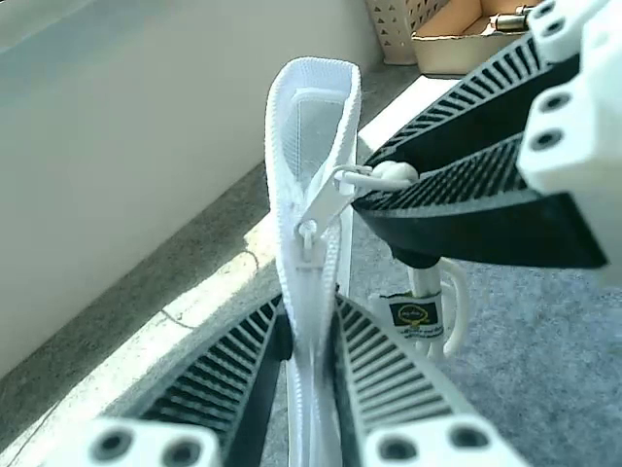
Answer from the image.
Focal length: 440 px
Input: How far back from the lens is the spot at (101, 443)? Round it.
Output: 0.08 metres
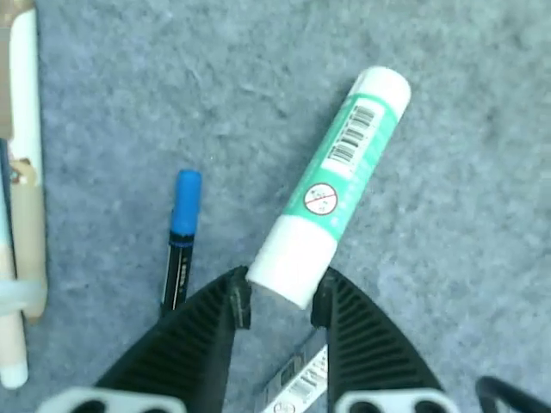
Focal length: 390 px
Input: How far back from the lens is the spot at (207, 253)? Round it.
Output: 0.17 metres
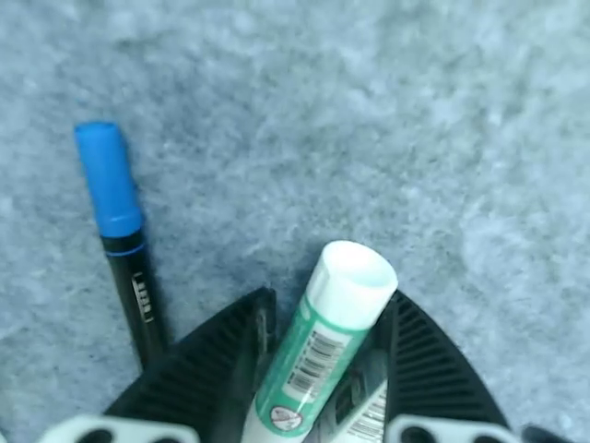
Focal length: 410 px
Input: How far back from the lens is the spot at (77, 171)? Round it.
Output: 0.10 metres
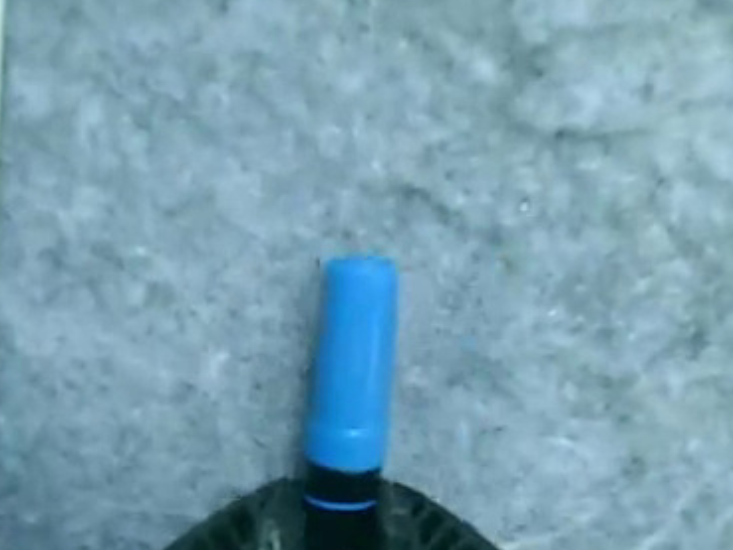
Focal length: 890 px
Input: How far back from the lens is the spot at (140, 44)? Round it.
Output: 0.11 metres
